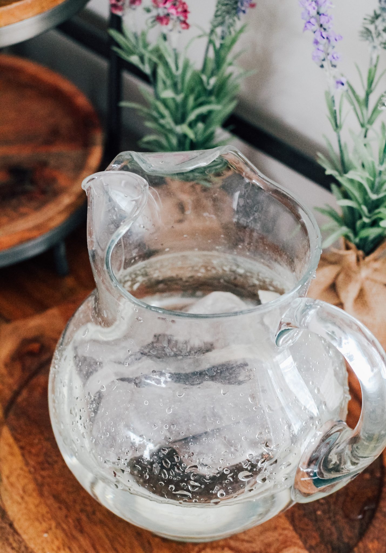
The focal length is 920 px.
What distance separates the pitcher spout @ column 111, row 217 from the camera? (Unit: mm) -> approximately 477 millimetres
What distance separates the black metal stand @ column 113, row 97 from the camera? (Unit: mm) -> approximately 787 millimetres
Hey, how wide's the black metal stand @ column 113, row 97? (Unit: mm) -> approximately 11 millimetres
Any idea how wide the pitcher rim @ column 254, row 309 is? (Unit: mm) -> approximately 105 millimetres
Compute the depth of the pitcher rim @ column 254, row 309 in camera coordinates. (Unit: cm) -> approximately 43.3 centimetres
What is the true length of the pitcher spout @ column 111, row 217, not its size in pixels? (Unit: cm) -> approximately 6.1 centimetres
